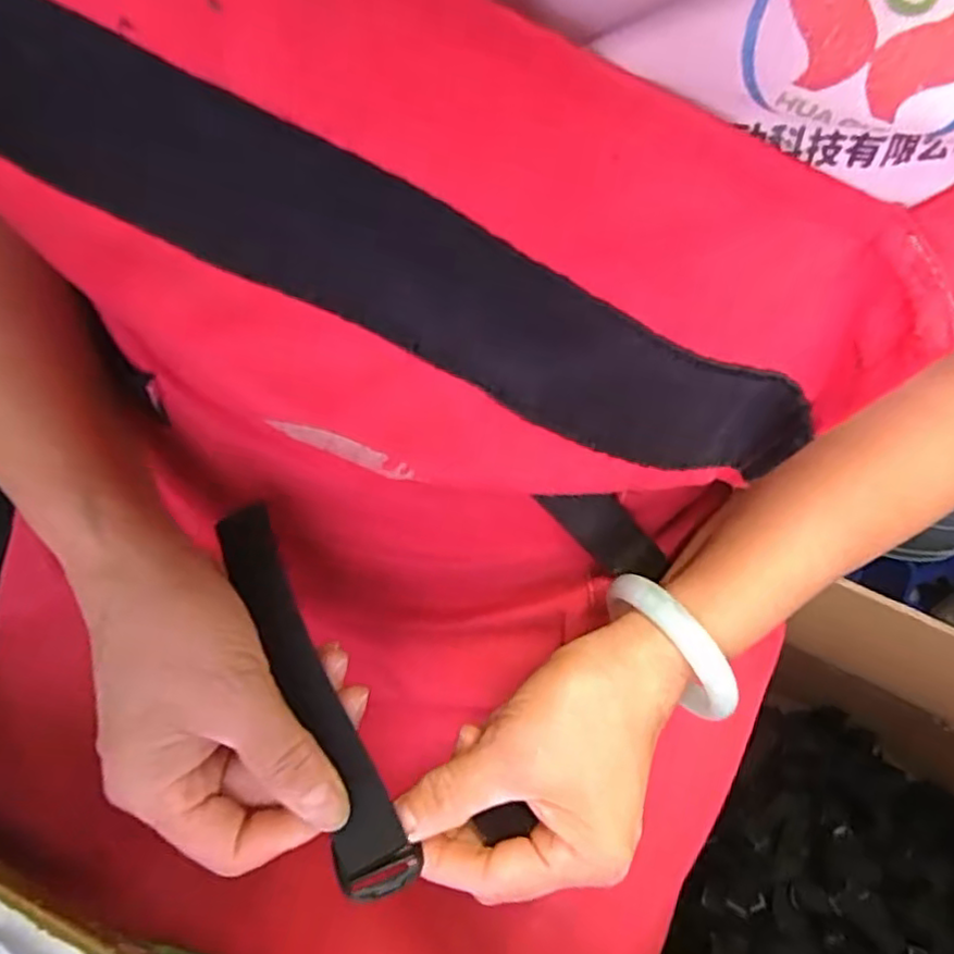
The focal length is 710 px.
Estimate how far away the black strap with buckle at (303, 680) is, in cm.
26.7
